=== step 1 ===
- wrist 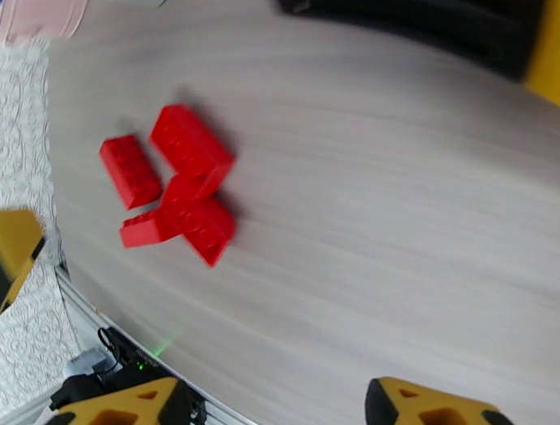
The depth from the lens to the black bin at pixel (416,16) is eleven centimetres.
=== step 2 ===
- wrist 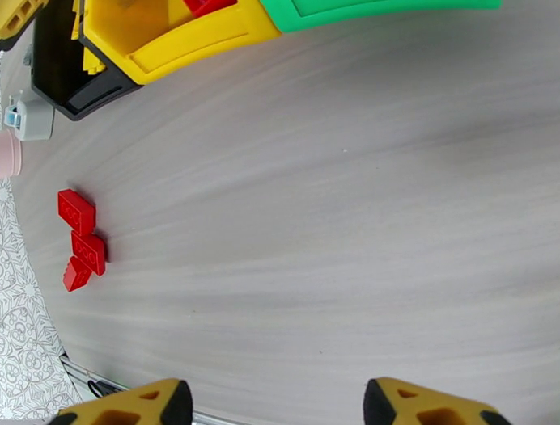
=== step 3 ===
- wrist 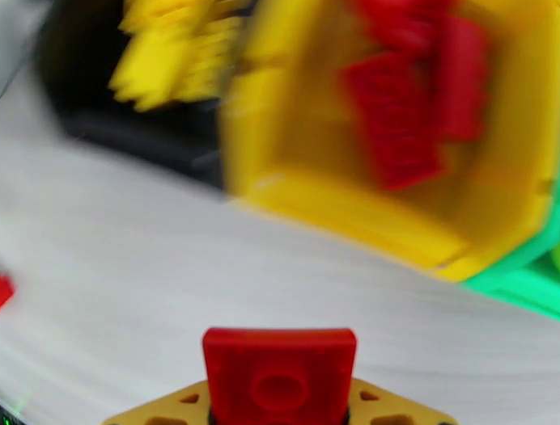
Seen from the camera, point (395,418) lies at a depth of six centimetres.
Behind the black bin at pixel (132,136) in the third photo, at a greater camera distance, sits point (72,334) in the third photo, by eight centimetres.
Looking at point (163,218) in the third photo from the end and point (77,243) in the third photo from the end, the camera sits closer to point (163,218) in the third photo from the end.
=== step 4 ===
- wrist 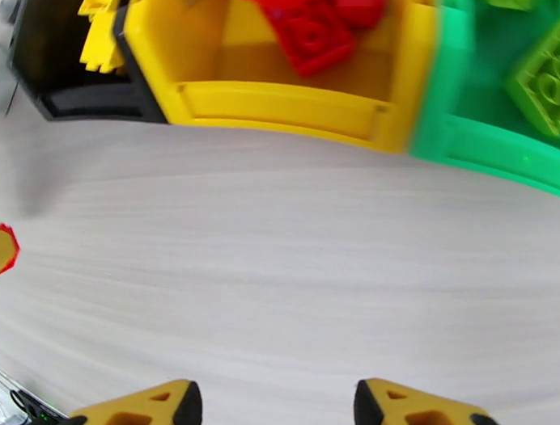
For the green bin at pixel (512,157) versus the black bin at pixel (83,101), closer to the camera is the green bin.
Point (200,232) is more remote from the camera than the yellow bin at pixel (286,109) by seven centimetres.
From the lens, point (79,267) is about twenty-five centimetres away.
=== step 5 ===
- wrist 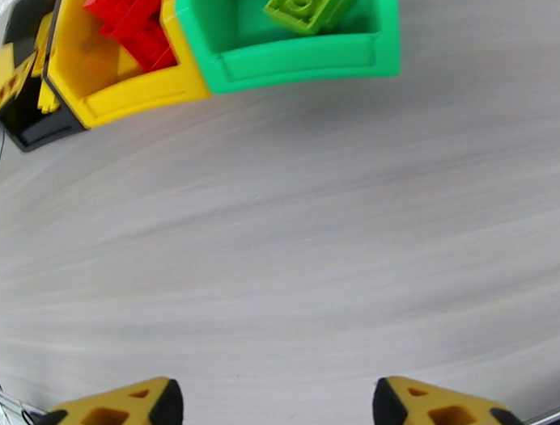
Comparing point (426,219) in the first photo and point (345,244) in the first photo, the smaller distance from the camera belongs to point (426,219) in the first photo.
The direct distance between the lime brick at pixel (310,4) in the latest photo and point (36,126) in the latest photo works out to twenty-six centimetres.
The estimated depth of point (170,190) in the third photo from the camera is twenty centimetres.
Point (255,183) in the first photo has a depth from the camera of twenty-two centimetres.
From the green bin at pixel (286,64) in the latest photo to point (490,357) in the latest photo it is twenty-five centimetres.
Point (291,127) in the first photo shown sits twenty centimetres from the camera.
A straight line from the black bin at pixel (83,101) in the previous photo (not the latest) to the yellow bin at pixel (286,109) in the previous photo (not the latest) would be thirteen centimetres long.
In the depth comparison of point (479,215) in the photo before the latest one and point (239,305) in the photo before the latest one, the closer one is point (479,215) in the photo before the latest one.
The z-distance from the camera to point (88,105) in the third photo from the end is seventeen centimetres.
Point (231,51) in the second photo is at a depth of twenty-two centimetres.
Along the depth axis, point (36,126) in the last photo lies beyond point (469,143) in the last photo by five centimetres.
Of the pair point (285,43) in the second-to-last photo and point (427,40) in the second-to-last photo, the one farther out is point (285,43) in the second-to-last photo.
